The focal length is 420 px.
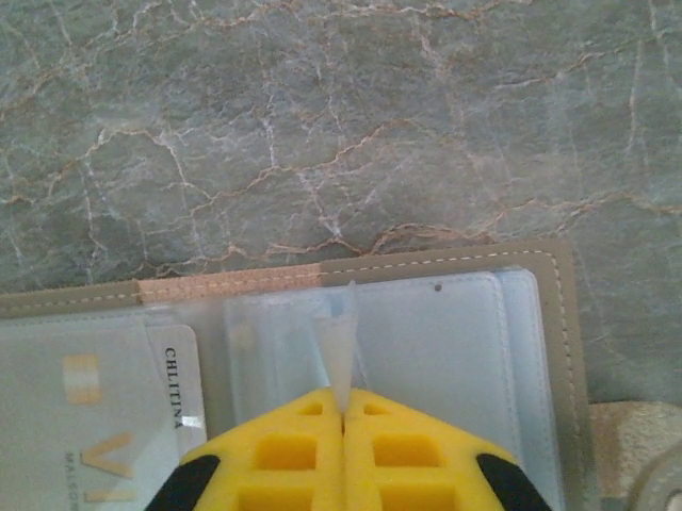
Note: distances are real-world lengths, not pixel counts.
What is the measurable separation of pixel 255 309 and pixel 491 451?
5.8 centimetres

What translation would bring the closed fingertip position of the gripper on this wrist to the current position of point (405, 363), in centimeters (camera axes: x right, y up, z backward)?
(1.4, 0.9, -0.6)

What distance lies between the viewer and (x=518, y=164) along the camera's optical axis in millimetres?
100

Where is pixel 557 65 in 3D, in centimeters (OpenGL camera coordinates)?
(5.1, 4.5, -9.9)

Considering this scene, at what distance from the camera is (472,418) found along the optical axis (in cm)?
9.8

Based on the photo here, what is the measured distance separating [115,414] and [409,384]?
0.221 ft

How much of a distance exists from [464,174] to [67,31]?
0.107 meters

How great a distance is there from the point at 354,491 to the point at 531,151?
84 millimetres

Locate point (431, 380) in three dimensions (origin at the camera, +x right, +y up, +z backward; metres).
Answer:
(0.020, -0.031, -0.099)

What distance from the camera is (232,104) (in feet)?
0.339

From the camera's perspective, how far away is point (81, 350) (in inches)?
3.70

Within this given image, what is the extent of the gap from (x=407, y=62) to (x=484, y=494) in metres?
0.091

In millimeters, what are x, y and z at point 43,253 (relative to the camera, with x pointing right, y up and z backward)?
(-78, 0, -106)

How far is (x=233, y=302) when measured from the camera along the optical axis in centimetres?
9.9

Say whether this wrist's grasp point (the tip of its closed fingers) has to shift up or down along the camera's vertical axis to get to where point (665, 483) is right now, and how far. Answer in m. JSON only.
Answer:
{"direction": "down", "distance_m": 0.020}

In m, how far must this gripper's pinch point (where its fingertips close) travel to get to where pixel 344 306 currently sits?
0.023

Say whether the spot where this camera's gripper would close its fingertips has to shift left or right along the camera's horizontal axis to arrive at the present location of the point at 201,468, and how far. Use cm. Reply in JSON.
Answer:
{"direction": "left", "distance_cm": 2.1}

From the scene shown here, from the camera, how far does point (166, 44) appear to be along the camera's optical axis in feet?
0.342

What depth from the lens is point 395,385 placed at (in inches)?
3.89

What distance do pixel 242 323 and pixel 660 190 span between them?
104 mm

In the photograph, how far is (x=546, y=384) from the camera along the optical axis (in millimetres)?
99

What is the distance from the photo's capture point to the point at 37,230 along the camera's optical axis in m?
0.106
